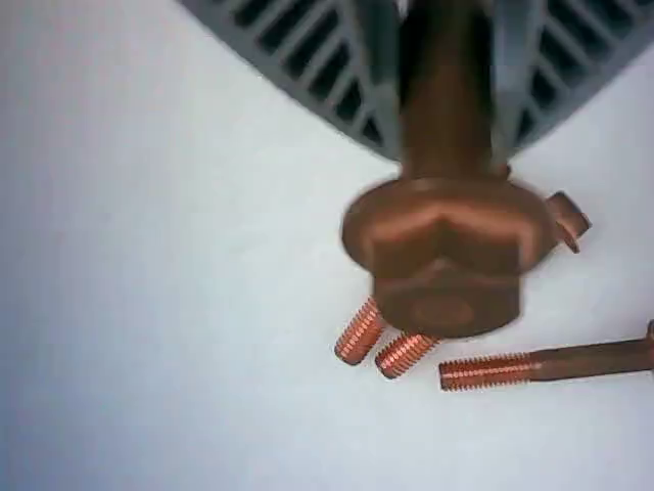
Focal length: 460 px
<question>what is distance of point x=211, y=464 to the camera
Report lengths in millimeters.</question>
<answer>280 millimeters.</answer>
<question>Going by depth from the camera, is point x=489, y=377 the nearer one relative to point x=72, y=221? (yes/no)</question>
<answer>Yes.</answer>
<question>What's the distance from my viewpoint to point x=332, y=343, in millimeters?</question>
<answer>288 millimeters.</answer>
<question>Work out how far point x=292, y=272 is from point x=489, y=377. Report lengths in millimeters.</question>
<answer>133 millimeters.</answer>
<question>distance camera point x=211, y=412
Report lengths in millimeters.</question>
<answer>287 millimeters.</answer>
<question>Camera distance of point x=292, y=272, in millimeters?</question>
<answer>300 millimeters.</answer>
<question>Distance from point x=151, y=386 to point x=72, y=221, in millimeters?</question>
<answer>130 millimeters.</answer>
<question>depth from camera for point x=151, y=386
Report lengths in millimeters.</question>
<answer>294 millimeters.</answer>
